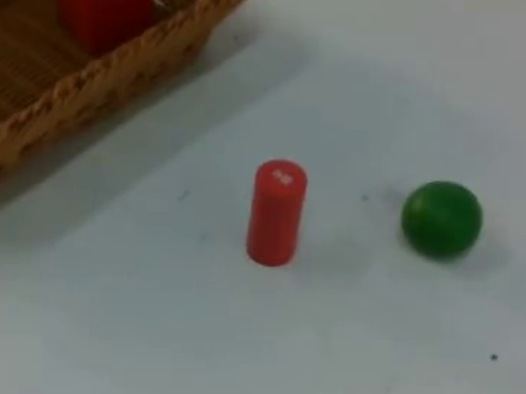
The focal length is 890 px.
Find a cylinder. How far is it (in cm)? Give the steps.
Location: (281, 181)
Endpoints: (252, 210), (300, 216)
Size in the image = √((300 - 252)² + (216 - 210)²) = 48 px
True size ≈ 2.7 cm
Depth = focal length × true size / size in the image = 890 × 2.7 / 48 = 50.1 cm
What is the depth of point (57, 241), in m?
0.539
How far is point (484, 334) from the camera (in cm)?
49.6
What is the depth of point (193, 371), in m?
0.477
